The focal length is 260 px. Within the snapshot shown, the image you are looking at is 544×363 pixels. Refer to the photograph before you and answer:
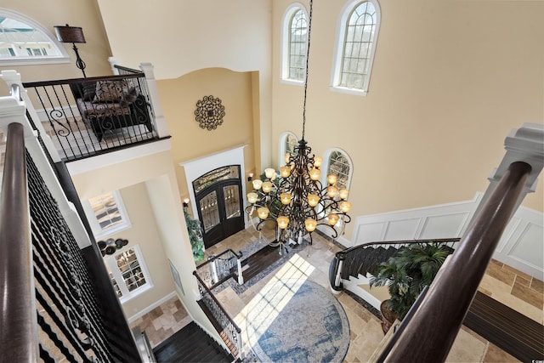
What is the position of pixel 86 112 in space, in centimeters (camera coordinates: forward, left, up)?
(359, 258, 96)

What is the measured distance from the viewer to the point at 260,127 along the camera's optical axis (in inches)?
290

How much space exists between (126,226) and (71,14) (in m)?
4.10

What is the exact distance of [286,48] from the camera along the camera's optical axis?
21.0ft

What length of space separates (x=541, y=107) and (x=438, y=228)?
95.3 inches

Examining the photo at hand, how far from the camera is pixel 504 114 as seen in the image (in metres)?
3.74

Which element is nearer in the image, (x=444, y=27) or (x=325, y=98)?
(x=444, y=27)

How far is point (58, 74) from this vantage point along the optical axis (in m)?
4.66

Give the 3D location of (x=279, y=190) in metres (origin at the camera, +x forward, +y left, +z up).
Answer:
(3.52, -0.10, -0.12)

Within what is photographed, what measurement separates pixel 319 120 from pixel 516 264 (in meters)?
4.43

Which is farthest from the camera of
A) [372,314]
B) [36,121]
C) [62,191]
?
[372,314]

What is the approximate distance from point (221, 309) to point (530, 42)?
624cm

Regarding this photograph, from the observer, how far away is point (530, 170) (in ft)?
3.40

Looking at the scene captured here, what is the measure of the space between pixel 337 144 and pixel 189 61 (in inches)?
146

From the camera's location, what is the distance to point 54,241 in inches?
50.7

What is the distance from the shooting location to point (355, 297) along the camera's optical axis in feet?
19.1

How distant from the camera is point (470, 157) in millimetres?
4199

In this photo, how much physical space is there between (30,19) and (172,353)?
6.81m

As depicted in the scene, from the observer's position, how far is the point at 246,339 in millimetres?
5258

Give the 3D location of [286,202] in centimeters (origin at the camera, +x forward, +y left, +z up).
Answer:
(306, -18, -25)

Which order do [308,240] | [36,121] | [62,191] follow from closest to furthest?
[62,191] → [36,121] → [308,240]

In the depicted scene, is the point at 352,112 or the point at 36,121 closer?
the point at 36,121

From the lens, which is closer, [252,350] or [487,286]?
[487,286]
